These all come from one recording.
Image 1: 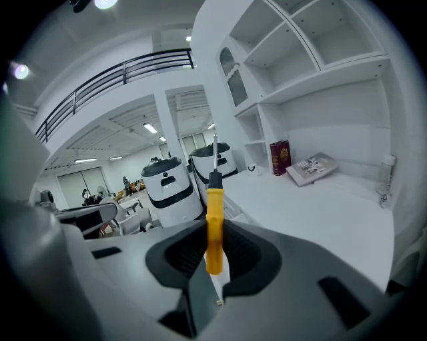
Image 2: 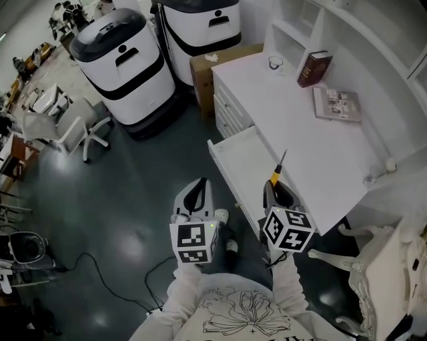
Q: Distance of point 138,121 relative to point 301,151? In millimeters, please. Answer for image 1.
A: 4143
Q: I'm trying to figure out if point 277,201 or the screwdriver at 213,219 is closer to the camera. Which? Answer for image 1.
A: screwdriver at 213,219
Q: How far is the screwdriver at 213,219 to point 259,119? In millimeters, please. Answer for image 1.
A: 1032
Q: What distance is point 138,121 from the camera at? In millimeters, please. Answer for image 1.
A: 2738
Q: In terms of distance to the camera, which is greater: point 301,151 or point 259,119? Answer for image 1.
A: point 259,119
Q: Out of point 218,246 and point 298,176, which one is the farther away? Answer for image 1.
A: point 298,176
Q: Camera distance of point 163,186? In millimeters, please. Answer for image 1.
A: 1071
